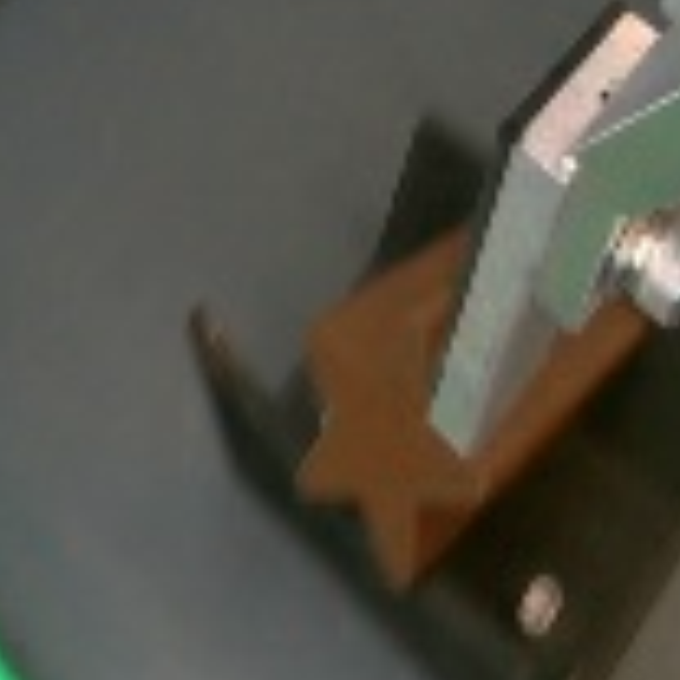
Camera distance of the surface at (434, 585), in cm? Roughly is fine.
That's 26cm.
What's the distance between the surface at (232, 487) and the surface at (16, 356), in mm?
Approximately 94mm.
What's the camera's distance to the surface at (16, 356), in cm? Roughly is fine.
That's 37cm.
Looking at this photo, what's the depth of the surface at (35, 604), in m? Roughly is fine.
Close to 0.33m.
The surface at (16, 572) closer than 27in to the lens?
Yes
